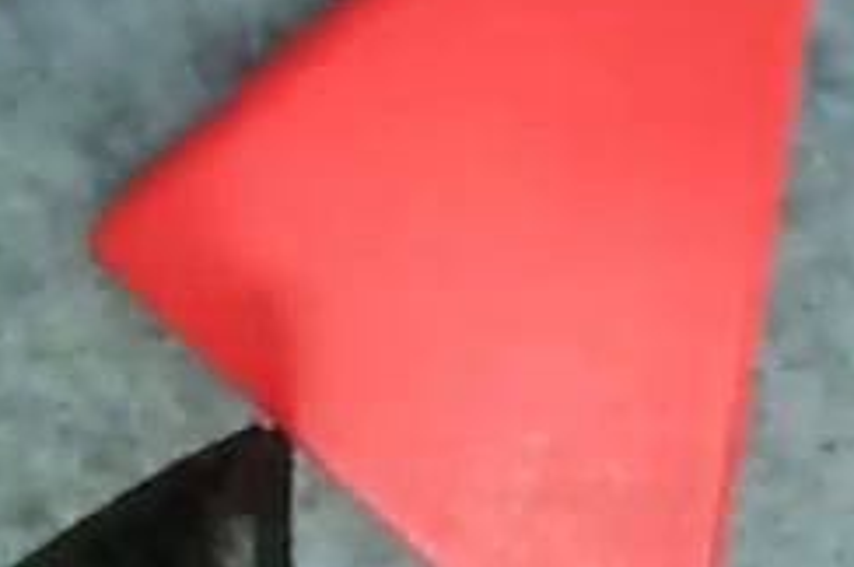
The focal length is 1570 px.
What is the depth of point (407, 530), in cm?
12.1
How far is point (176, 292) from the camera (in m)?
0.114
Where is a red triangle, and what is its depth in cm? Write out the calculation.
Position in the image: (467, 232)
Opposite edges: (239, 89), (782, 175)
Size in the image = √((782 - 239)² + (175 - 89)²) = 550 px
True size ≈ 3.7 cm
Depth = focal length · true size / size in the image = 1570 · 3.7 / 550 = 10.6 cm
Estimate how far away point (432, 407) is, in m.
0.116
